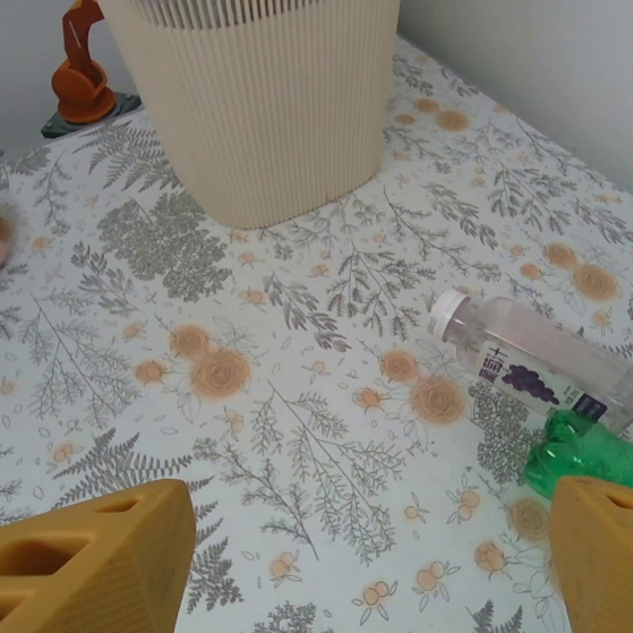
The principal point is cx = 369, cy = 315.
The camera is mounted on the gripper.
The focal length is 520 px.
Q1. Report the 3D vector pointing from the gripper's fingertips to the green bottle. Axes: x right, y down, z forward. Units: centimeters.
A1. (13.2, 5.1, 23.8)

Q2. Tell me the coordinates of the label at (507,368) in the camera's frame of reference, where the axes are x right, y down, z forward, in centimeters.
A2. (10.1, 3.9, 38.0)

